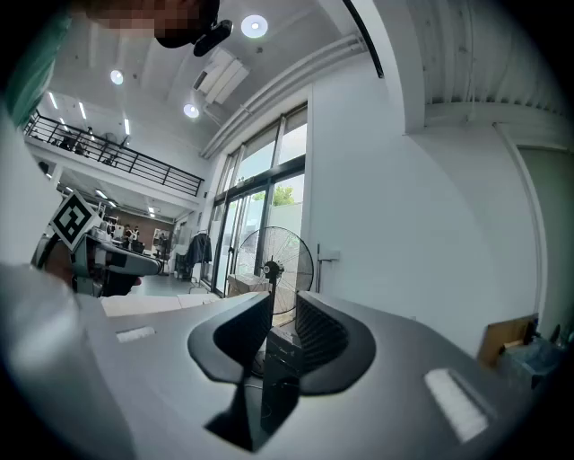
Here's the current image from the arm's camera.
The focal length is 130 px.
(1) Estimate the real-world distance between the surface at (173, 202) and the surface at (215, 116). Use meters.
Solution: ~2.97 metres
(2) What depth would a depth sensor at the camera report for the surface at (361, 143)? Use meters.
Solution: ~1.15 metres
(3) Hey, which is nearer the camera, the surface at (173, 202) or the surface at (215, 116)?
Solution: the surface at (215, 116)
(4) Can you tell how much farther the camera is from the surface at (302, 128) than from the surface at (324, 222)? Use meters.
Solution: ~1.02 metres
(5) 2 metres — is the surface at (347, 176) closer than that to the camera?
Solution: yep
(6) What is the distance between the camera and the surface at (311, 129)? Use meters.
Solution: ~1.62 metres
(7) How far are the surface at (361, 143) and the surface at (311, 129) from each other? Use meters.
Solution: ~0.79 metres
